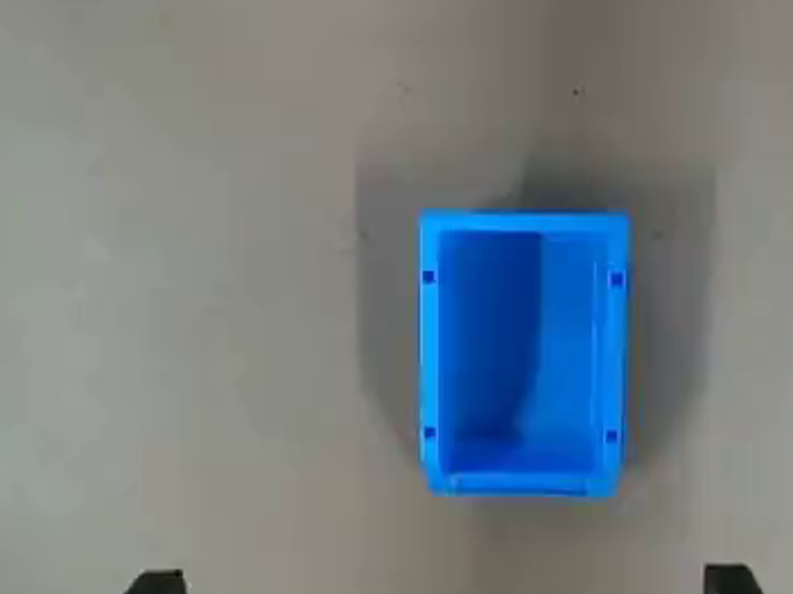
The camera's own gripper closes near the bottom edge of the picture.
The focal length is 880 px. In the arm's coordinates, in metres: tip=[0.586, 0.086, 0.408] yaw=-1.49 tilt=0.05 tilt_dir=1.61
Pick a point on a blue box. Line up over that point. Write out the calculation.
Blue box: pixel (523, 290)
Going straight down, the gripper lands at: (525, 280)
Error right in the picture ≈ -0.002 m
Error up in the picture ≈ -0.007 m
Picture right, in the arm's axes = (cos(yaw), sin(yaw)) = (cos(-1.49), sin(-1.49)) = (0.081, -0.997)
Picture up, in the arm's axes = (-sin(yaw), cos(yaw)) = (0.997, 0.081)
Move = error right * picture right + error up * picture up = -0.002 * (0.081, -0.997) + (-0.007) * (0.997, 0.081) = (-0.007, 0.001) m
New position = tip + move = (0.586, 0.086) + (-0.007, 0.001) = (0.579, 0.087) m
Distance to move = sqrt((-0.007)^2 + 0.001^2) = 0.007 m
Lined up before moving (within 0.02 m)? 0.007 < 0.02, so yes
